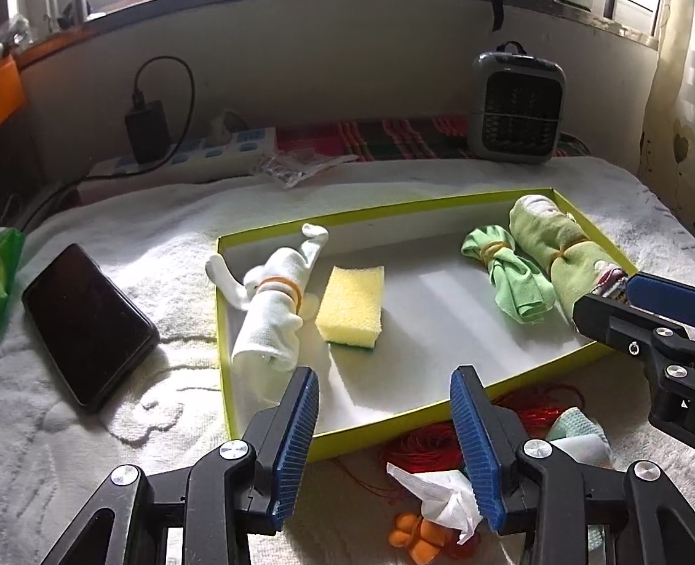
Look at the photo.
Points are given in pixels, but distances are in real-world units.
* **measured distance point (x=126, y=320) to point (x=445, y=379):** 20.5 cm
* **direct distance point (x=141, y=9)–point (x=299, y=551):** 57.8 cm
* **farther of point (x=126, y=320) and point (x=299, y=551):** Point (x=126, y=320)
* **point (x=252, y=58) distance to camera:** 42.7 cm
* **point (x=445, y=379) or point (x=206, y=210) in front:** Point (x=445, y=379)
